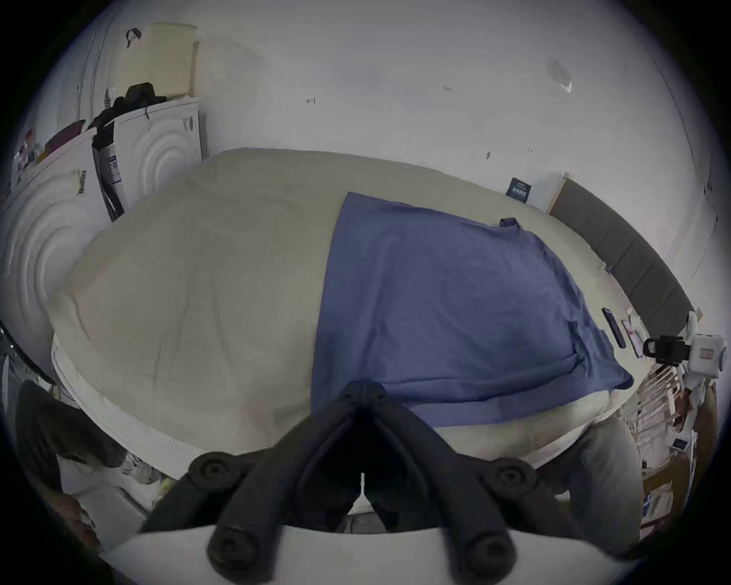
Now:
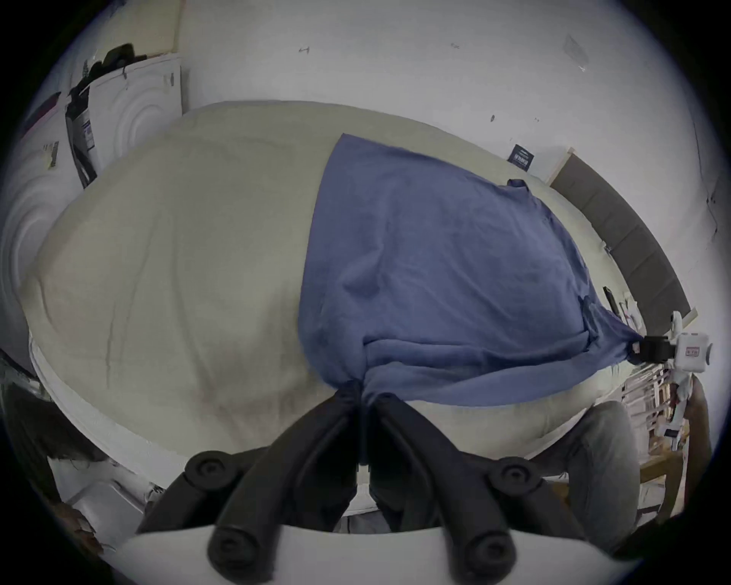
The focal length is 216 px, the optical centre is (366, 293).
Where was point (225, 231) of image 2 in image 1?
[254, 285]
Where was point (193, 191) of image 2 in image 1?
[223, 246]
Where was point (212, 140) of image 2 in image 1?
[234, 195]
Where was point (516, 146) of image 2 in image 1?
[513, 179]
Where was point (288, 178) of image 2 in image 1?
[302, 238]
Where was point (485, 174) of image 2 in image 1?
[478, 217]
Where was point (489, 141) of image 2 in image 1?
[486, 177]
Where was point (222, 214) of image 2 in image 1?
[250, 269]
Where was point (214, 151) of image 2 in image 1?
[237, 207]
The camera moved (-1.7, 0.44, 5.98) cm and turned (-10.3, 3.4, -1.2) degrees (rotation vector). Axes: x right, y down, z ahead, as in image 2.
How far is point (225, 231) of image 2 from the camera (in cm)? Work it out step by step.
Same point in image 1: (254, 285)
Lens distortion: too large to triangulate
Estimated depth ≈ 19.3 cm
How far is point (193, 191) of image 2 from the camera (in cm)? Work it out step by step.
Same point in image 1: (223, 246)
Lens distortion: too large to triangulate
Estimated depth ≈ 21.6 cm
